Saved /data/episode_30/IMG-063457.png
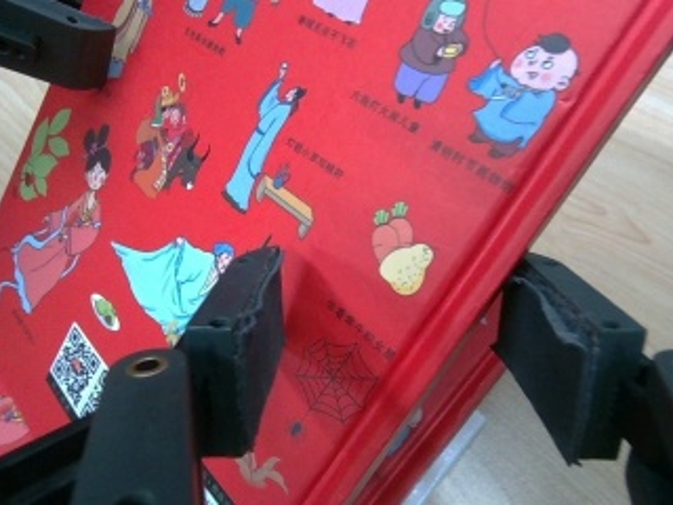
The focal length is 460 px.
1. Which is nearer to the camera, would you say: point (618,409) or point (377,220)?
Point (618,409).
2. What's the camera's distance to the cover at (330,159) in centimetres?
Roughly 9.3 cm.
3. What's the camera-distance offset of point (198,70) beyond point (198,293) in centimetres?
Roughly 2.2 cm.
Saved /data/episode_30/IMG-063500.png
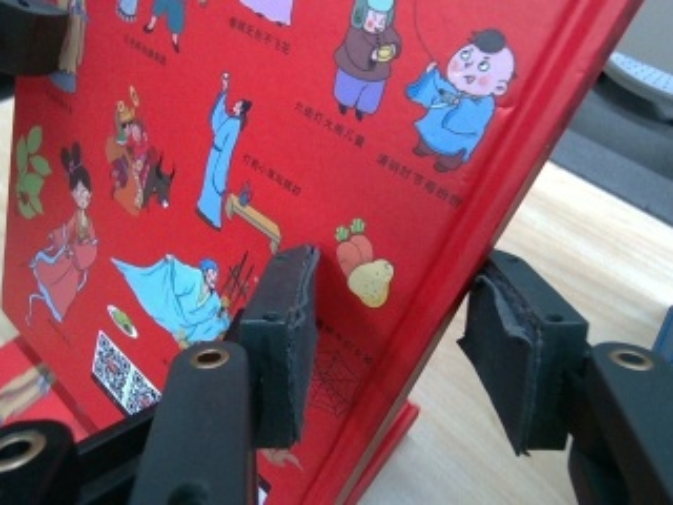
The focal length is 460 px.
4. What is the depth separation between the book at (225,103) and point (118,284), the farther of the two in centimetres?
Roughly 5.1 cm.
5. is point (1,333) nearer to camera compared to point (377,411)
No.
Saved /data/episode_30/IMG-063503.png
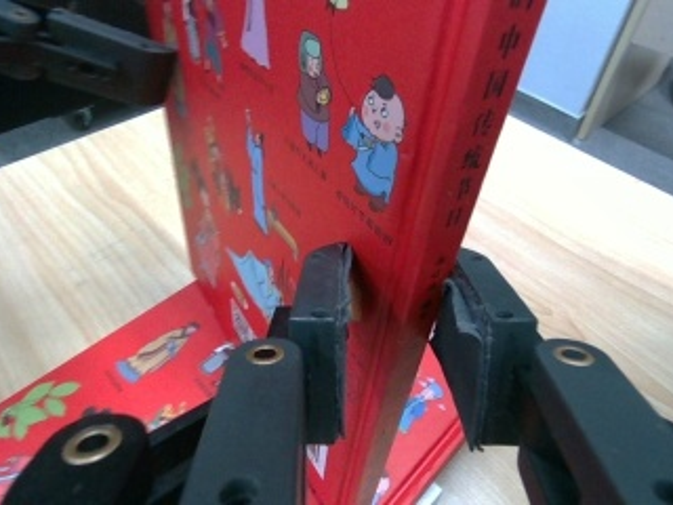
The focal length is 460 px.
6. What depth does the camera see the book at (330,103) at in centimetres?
Roughly 8.8 cm.
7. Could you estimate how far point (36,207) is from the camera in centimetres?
Roughly 35.9 cm.
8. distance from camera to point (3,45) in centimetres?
Roughly 14.8 cm.
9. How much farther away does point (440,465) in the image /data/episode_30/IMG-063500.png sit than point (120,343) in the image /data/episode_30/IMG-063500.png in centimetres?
Roughly 6.3 cm.
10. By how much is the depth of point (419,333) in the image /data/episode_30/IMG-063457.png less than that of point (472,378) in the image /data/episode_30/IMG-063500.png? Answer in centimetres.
17.6 cm.
